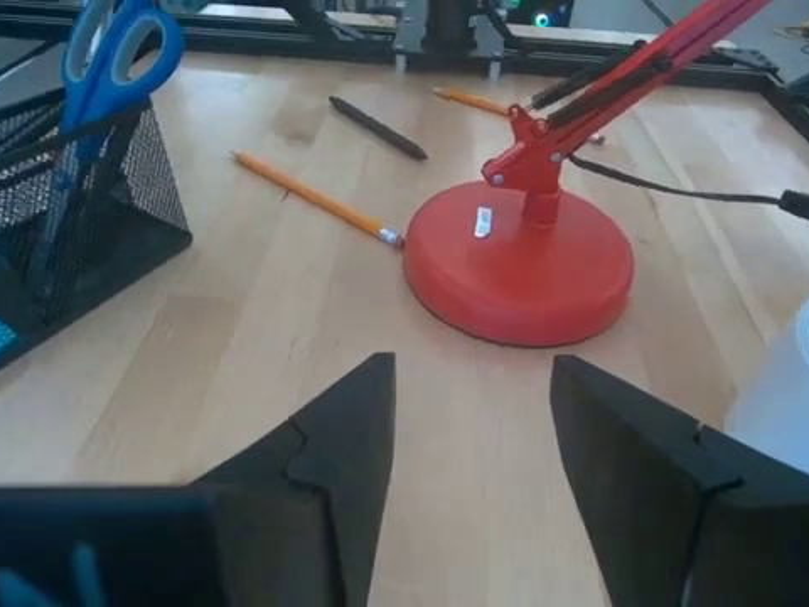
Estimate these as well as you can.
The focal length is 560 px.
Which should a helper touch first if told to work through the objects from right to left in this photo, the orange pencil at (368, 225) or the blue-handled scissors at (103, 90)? the orange pencil
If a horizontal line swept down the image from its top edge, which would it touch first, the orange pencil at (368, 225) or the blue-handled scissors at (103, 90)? the blue-handled scissors
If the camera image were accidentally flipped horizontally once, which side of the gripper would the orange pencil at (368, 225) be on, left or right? right
